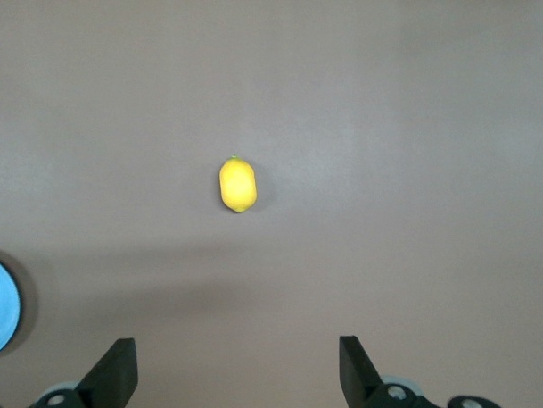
**Question:** How far does the lemon at (236, 173) sit from the gripper fingertips (cm)? Answer in JSON.
**Answer:** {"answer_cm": 38.7}

